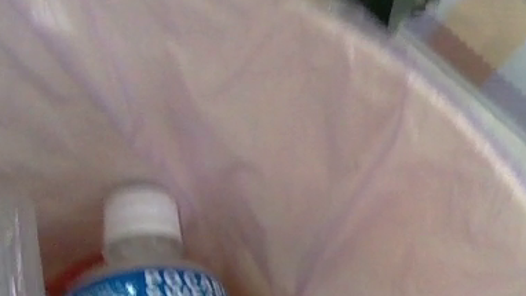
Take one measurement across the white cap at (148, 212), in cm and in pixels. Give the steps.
Actual size ~ 2.9 cm
Edges: (104, 216), (177, 211)
Size in pixels = sqrt((177 - 104)**2 + (216 - 211)**2) = 73 px
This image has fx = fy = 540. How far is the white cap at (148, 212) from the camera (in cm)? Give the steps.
Depth = focal length * actual size / size in pixels = 540 * 2.9 / 73 = 21.5 cm
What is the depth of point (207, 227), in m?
0.23
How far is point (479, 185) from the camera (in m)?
0.15
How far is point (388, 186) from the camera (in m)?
0.17
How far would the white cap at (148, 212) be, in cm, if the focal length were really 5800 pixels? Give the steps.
Depth = focal length * actual size / size in pixels = 5800 * 2.9 / 73 = 230.4 cm
